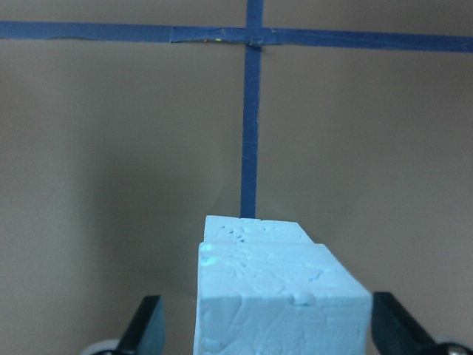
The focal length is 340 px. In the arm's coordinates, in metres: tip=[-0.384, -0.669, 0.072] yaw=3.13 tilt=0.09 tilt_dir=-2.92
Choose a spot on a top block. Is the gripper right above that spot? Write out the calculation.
Top block: pixel (280, 295)
Going straight down, the gripper lands at: (265, 301)
Error right in the image ≈ 0.001 m
Error up in the image ≈ 0.016 m
Image right, in the arm's axes = (cos(yaw), sin(yaw)) = (cos(3.13), sin(3.13)) = (-1.000, 0.012)
Image up, in the arm's axes = (-sin(yaw), cos(yaw)) = (-0.012, -1.000)
Move = error right × image right + error up × image up = 0.001 × (-1.000, 0.012) + 0.016 × (-0.012, -1.000) = (-0.001, -0.016) m
Goal = tip + move = (-0.384, -0.669) + (-0.001, -0.016) = (-0.385, -0.685) m
Length of the move = √((-0.001)² + (-0.016)²) = 0.016 m
Lined up (within 0.02 m)? 0.016 < 0.02, so yes
